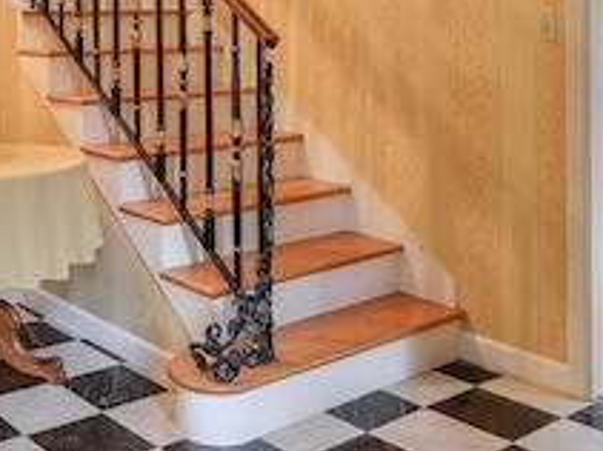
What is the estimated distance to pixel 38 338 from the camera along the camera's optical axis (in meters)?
3.59

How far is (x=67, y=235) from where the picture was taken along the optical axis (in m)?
2.93

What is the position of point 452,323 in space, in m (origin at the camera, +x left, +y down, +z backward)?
(-0.53, 0.36, -3.59)

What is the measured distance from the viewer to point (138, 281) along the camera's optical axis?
335cm

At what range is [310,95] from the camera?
4.07m

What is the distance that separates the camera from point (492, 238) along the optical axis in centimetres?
354

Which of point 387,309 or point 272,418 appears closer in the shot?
point 272,418

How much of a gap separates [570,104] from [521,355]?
912 millimetres

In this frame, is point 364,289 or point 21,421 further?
point 364,289

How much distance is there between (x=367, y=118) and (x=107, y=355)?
1.46m

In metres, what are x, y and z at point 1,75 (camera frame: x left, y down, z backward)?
(1.28, -0.65, -3.64)

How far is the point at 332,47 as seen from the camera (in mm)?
3931

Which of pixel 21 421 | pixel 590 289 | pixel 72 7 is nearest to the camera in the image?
pixel 21 421

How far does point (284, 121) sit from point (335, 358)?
144cm

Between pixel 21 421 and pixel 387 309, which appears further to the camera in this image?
pixel 387 309

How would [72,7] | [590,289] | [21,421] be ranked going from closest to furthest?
[21,421]
[590,289]
[72,7]

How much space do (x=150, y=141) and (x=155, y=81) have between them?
446 millimetres

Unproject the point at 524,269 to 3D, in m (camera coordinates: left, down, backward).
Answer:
(-0.75, 0.15, -3.46)

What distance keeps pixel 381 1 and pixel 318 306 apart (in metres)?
1.25

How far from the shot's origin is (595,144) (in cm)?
326

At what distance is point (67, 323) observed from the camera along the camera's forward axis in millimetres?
3727

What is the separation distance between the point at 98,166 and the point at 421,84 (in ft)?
4.25

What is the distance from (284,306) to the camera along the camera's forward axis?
3.37 m
